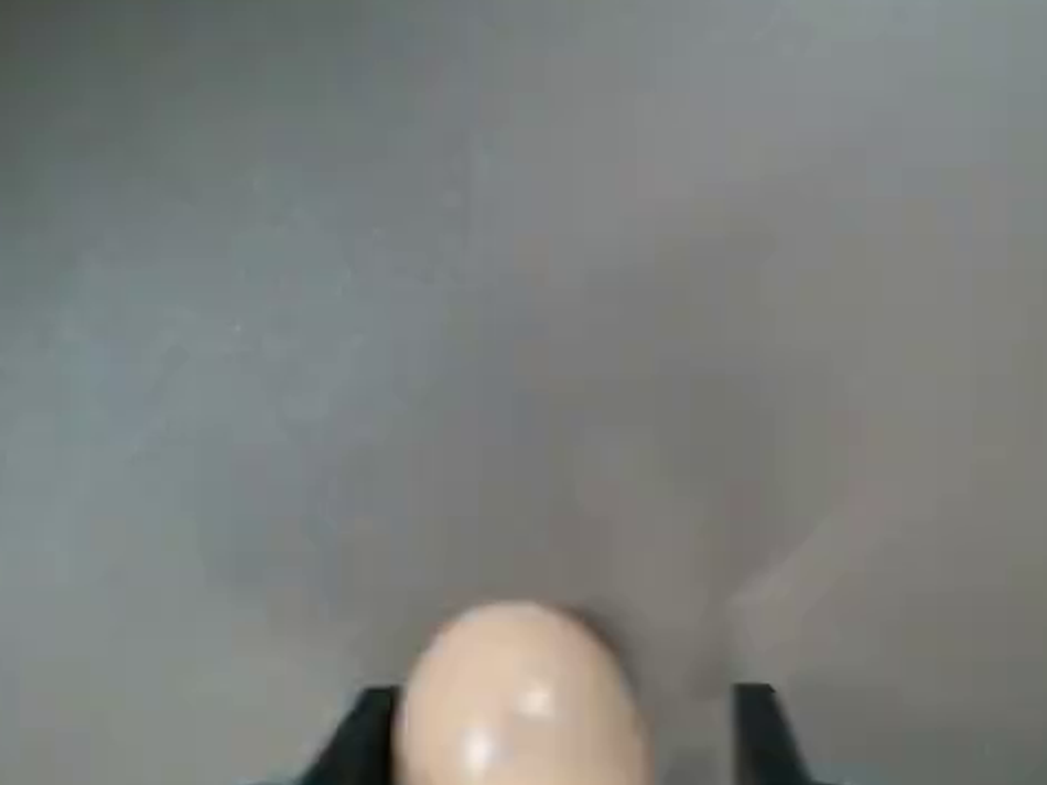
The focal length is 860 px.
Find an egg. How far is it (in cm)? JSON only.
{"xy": [523, 775], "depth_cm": 12.4}
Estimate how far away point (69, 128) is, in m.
0.173
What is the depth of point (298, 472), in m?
0.170
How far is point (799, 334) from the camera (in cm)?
18.2
